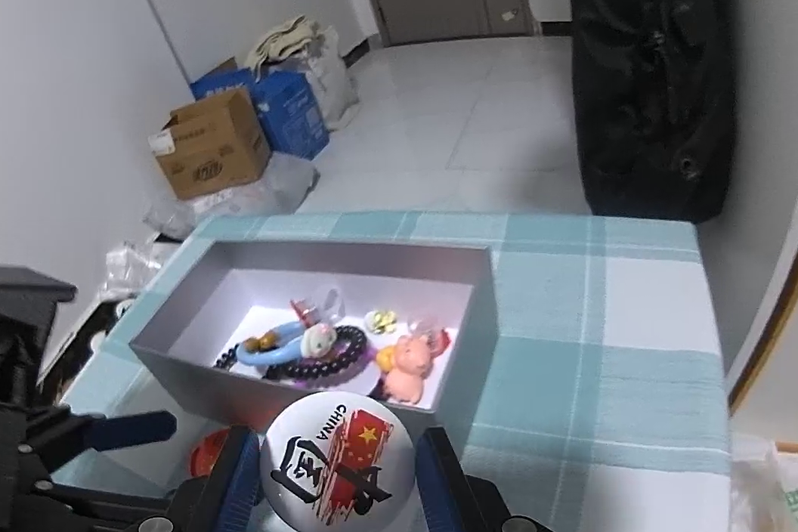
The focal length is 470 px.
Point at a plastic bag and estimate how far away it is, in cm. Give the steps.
Pixel: (288, 180)
Edge pixels: (163, 232), (316, 169)
Apparent span = √((316 − 163)² + (232 − 169)²) = 165 px
Real span ≈ 47.0 cm
Depth = focal length × real span / apparent span = 470 × 47.0 / 165 = 133.9 cm
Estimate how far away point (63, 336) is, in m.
1.05
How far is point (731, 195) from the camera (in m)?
0.33
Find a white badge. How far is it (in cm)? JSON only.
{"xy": [338, 462], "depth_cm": 11.5}
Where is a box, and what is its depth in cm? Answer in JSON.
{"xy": [212, 146], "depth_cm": 111.7}
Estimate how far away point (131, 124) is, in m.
1.13
